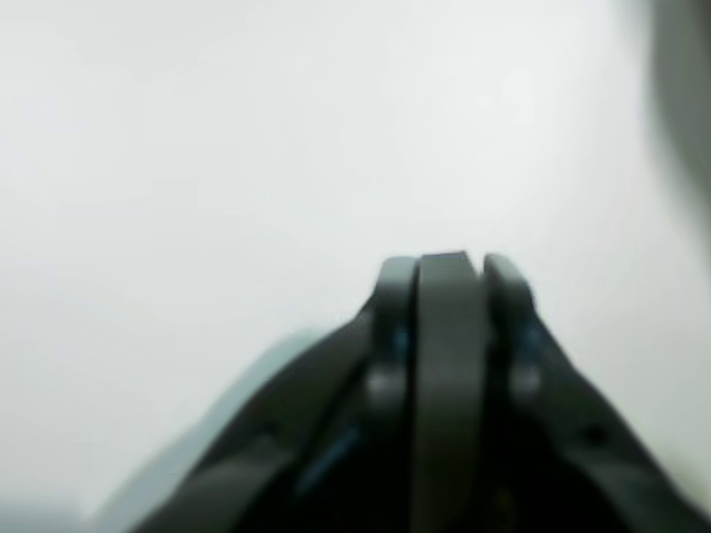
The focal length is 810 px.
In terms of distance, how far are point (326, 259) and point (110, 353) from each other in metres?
0.04

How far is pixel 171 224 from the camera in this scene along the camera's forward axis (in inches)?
5.39

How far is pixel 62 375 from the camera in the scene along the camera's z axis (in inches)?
5.31

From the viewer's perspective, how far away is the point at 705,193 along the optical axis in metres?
0.14

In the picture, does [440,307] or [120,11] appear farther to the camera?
[120,11]

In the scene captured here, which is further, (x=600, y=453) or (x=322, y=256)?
(x=322, y=256)

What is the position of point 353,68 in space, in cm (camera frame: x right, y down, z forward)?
(0.0, -3.3, 14.0)

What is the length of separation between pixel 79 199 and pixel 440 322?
0.224ft

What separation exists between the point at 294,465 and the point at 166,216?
0.07 m

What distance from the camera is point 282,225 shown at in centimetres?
13.8

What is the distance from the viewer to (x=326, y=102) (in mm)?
139

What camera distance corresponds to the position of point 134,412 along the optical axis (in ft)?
0.44

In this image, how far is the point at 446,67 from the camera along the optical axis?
0.14 m

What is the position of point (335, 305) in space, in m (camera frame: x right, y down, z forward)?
(-0.003, 0.007, 0.138)

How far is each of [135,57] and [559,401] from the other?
9.0 cm

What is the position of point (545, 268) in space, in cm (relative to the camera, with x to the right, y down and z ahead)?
(3.4, 0.0, 14.0)

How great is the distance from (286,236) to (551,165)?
48 millimetres

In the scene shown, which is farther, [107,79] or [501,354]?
[107,79]

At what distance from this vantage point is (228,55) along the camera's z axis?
0.454 feet

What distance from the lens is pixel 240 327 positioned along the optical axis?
13.7 cm

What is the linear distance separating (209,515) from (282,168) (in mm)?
76
